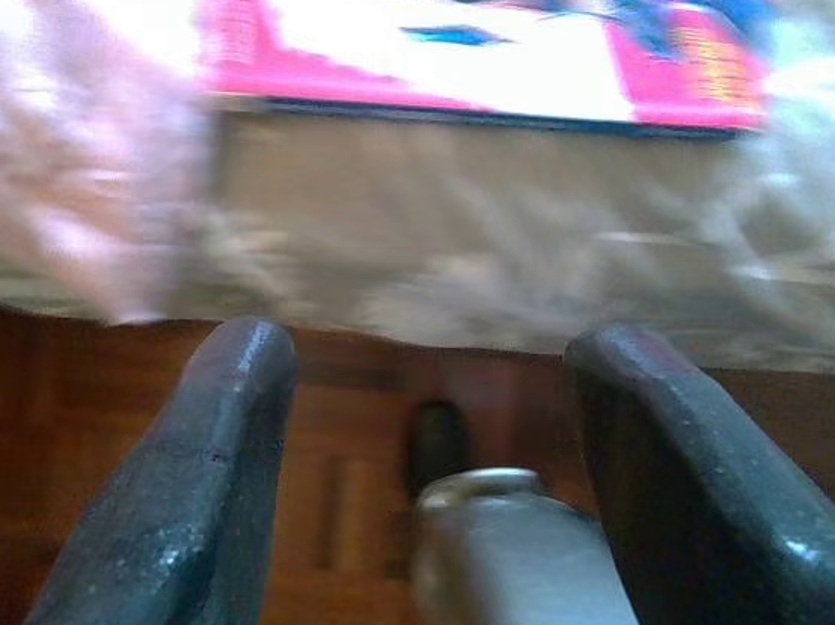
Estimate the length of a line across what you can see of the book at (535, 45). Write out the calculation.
True size ~ 23.2 cm
Opposite edges: (205, 45), (766, 45)
Apparent size = 766 - 205 = 561 px
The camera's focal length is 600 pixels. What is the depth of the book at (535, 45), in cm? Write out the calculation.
Distance from the camera = focal length * true size / apparent size = 600 * 23.2 / 561 = 24.8 cm
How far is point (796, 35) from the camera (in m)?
0.25
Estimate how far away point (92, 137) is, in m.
0.24
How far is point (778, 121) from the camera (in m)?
0.26
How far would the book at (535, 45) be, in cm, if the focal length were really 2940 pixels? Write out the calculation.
Distance from the camera = focal length * true size / apparent size = 2940 * 23.2 / 561 = 121.6 cm
